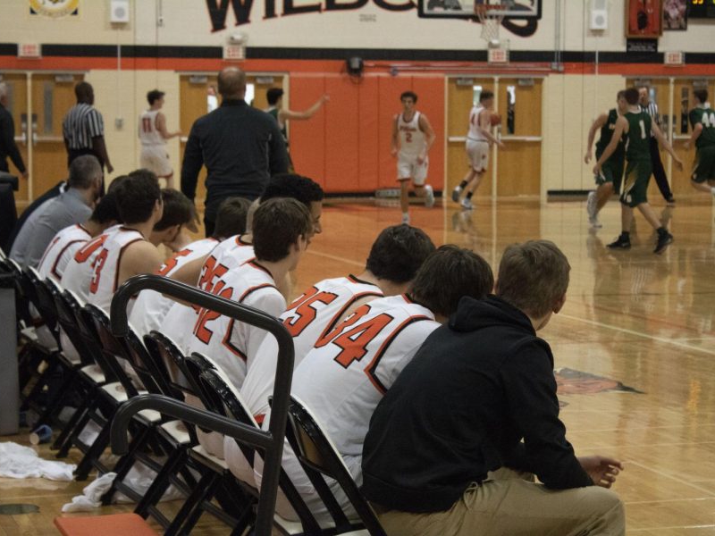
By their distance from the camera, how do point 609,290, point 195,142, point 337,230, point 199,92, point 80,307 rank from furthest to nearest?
point 199,92
point 337,230
point 609,290
point 195,142
point 80,307

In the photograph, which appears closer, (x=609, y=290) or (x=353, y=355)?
(x=353, y=355)

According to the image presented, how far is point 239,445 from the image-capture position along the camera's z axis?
141 inches

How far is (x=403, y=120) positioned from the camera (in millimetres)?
20243

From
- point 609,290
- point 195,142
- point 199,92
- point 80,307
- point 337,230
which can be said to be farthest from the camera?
point 199,92

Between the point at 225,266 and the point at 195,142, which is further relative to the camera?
the point at 195,142

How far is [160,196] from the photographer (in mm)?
6178

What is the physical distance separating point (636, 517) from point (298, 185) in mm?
2329

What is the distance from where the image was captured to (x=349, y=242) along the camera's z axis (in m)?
15.5

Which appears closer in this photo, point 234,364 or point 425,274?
point 425,274

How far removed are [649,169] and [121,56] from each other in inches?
443

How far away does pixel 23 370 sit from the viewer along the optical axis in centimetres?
703

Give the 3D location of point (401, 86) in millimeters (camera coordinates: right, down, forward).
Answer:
(888, -3650, 24385)

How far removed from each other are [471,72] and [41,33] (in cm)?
848

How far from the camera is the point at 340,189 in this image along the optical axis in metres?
24.2

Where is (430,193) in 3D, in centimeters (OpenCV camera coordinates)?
(128, -131, 2131)

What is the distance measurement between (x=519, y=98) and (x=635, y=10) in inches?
121

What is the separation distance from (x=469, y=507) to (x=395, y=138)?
16.9 m

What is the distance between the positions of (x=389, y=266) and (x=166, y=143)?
1861 cm

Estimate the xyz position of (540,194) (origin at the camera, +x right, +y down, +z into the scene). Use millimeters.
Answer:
(3828, -1544, 25475)

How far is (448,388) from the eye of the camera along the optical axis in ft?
10.8

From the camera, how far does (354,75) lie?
78.8 feet

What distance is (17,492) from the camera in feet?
17.0
